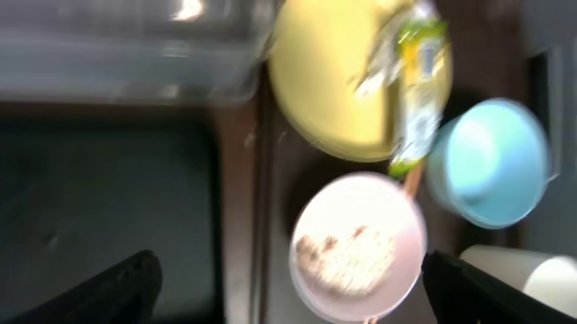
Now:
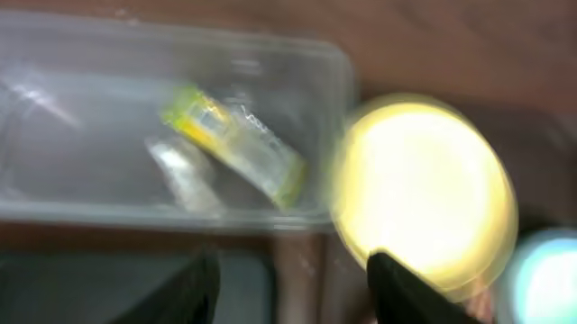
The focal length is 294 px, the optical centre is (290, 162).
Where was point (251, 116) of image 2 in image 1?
out of view
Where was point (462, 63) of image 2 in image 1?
out of view
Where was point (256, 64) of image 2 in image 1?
out of view
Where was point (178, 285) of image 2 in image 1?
on the gripper
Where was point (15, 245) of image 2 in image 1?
out of view
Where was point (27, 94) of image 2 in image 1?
out of view
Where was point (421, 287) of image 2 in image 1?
on the gripper
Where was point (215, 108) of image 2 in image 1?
out of view
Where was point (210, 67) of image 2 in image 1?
out of view
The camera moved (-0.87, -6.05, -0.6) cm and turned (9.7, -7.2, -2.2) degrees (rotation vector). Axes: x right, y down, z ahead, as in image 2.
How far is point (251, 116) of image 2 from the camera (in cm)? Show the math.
In image 1: out of view, so can't triangulate
Estimated depth: about 29.4 cm
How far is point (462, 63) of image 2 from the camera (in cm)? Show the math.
In image 1: out of view, so can't triangulate
Estimated depth: about 34.1 cm
